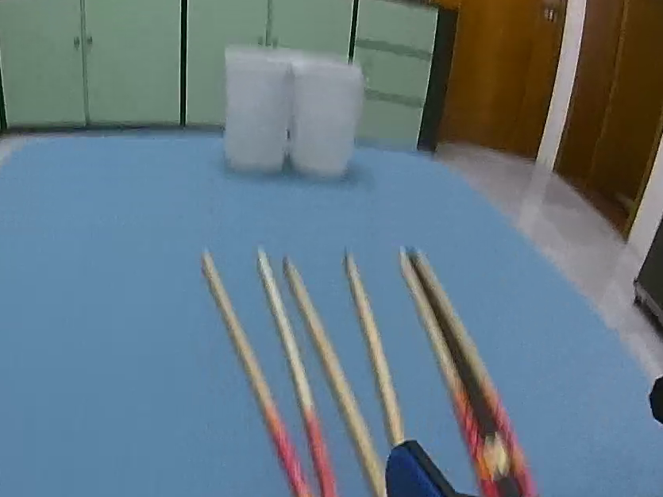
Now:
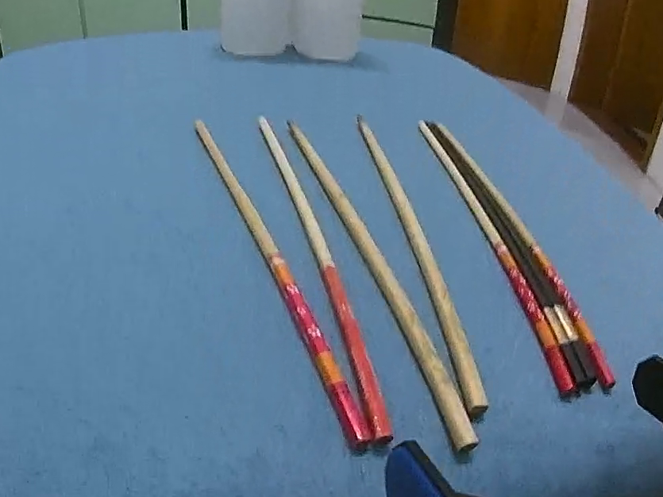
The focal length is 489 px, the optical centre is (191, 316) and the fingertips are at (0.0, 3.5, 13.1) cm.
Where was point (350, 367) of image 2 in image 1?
out of view
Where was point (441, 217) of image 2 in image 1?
[408, 358]
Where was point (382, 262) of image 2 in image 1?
[353, 407]
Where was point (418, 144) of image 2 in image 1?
[397, 278]
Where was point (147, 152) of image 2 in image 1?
[157, 284]
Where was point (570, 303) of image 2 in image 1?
[508, 431]
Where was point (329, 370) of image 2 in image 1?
out of view
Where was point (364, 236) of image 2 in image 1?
[340, 381]
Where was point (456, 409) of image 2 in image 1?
out of view
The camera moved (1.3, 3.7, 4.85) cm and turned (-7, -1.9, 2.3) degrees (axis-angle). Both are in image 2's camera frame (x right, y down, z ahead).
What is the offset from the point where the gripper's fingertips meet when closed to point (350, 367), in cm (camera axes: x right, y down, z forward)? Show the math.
In image 1: out of view, so can't triangulate
Depth by eye: about 15.8 cm
Right of the camera: about 5.4 cm
Down from the camera: about 1.8 cm
Offset = (right, down, depth) - fingertips = (5.4, 1.8, 15.8) - (0.0, 3.5, 13.1) = (5.4, -1.7, 2.7) cm
Between the fingers? no
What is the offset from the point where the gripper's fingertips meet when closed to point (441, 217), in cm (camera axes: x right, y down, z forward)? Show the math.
In image 1: (408, 358)
Lens distortion: too large to triangulate
Depth by eye: about 22.3 cm
Right of the camera: about 12.8 cm
Down from the camera: about -5.1 cm
Offset = (right, down, depth) - fingertips = (12.8, -5.1, 22.3) - (0.0, 3.5, 13.1) = (12.8, -8.6, 9.2) cm
Between the fingers? no
